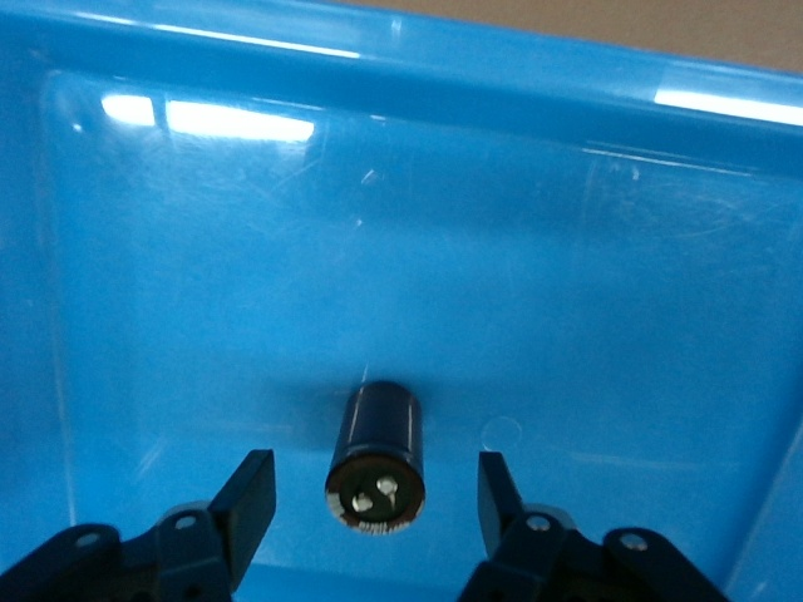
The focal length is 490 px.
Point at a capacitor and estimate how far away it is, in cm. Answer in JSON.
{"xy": [374, 482], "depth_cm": 14.5}
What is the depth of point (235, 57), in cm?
13.2
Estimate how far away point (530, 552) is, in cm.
10.1
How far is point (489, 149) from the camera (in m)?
0.157
